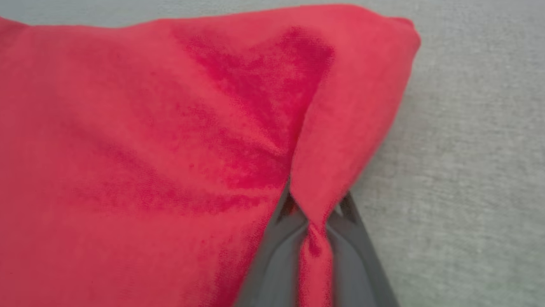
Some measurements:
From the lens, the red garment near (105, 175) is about 12 cm away.
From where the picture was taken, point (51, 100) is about 15 cm away.
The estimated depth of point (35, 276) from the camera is 11 cm.
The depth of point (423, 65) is 14 cm.
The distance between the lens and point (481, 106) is 12 cm.
